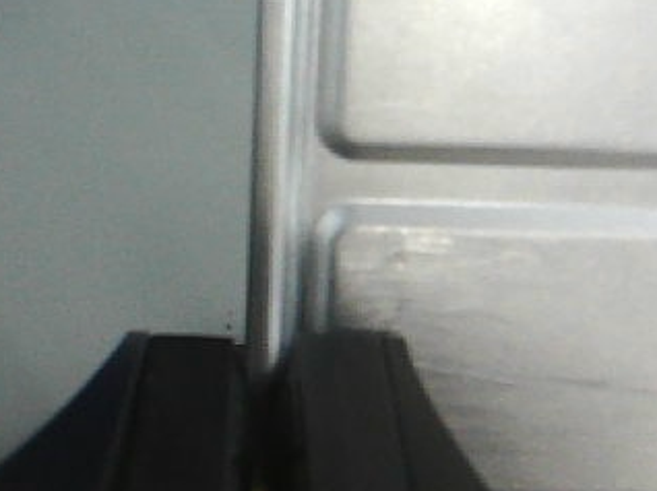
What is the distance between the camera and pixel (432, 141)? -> It's about 120 millimetres away.
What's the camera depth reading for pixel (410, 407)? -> Somewhere near 99 millimetres.
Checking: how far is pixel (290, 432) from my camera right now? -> Looks like 95 millimetres.
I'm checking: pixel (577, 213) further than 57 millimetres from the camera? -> yes
